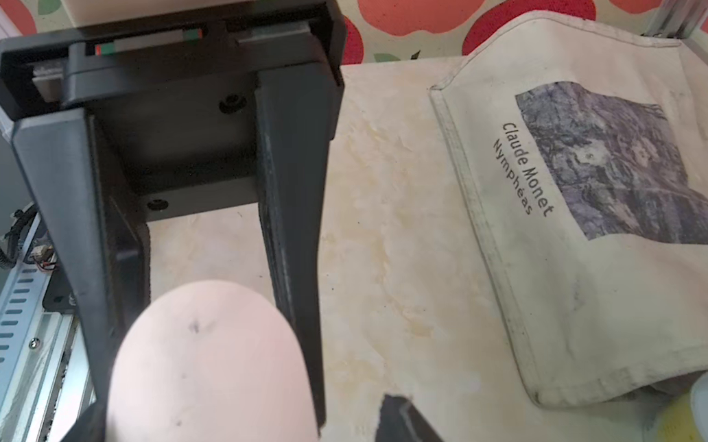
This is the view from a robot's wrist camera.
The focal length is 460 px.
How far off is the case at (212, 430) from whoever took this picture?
3.2 inches

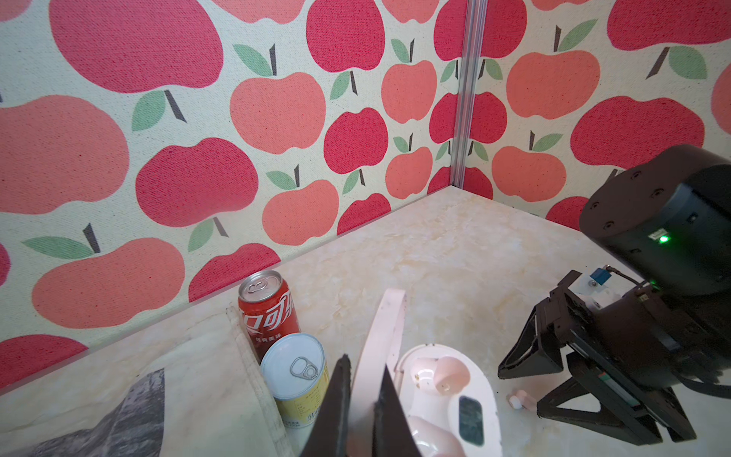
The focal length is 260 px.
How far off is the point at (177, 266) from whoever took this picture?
18.5 inches

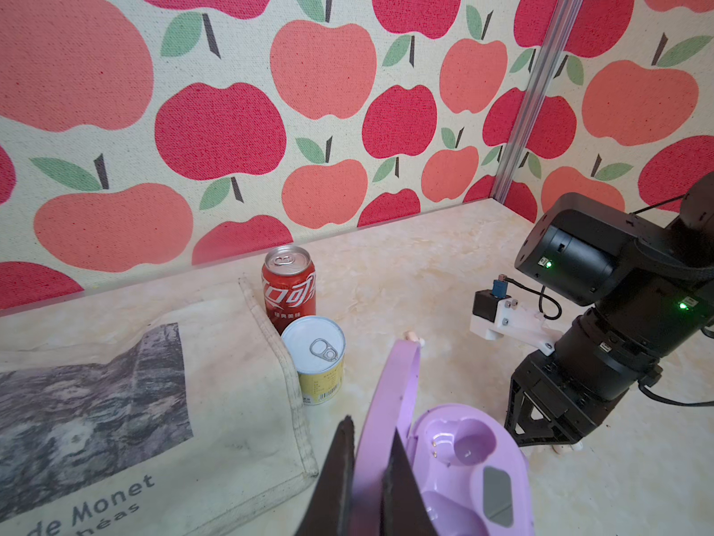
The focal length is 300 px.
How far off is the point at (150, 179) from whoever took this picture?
17.7 inches

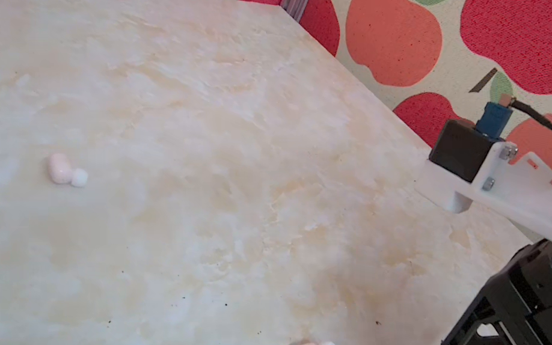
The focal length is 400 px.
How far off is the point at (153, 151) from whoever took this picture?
13.3 inches

